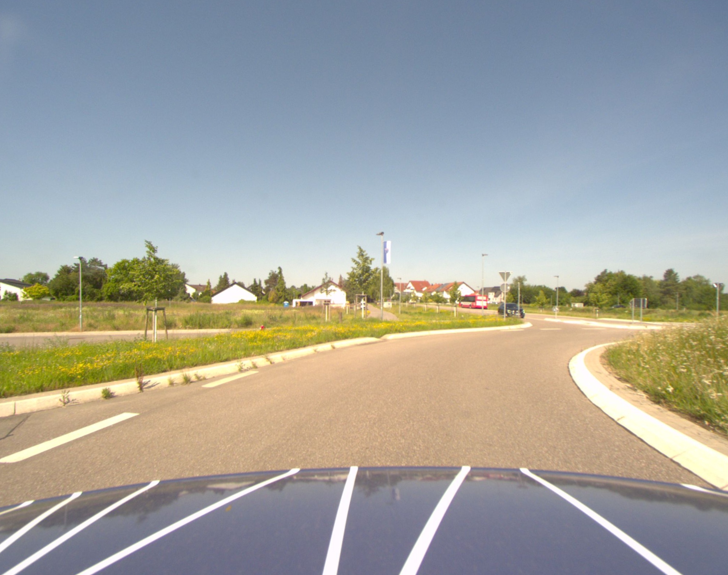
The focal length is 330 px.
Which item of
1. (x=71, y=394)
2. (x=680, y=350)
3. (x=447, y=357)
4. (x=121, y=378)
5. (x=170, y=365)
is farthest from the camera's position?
(x=447, y=357)

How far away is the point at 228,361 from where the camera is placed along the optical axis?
7871 mm

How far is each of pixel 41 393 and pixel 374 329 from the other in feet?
35.9

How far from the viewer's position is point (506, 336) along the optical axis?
52.7ft

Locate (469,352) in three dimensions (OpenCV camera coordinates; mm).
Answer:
(3399, 2115, 10719)

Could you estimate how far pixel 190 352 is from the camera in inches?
341

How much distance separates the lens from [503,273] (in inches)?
881

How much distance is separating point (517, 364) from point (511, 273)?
14.9 m

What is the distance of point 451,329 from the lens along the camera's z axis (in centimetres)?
1759

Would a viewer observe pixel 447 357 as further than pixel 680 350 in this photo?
Yes

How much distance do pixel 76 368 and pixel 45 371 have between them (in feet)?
1.82

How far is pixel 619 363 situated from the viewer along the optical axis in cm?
766

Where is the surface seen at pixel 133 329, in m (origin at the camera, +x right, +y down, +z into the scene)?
(-16.15, 2.95, 22.65)

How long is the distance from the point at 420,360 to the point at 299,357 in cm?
344

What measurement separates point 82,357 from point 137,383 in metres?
2.90

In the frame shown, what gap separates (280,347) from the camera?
32.2ft

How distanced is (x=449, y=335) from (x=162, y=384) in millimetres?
12862

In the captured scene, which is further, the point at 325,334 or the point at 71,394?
the point at 325,334

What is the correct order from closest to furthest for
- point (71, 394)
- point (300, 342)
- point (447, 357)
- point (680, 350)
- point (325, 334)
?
point (71, 394) < point (680, 350) < point (447, 357) < point (300, 342) < point (325, 334)

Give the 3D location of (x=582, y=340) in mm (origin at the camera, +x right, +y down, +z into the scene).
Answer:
(9180, 2257, 14141)

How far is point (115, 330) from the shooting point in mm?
22307

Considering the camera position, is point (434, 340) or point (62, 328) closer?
point (434, 340)

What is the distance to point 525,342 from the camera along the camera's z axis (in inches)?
535
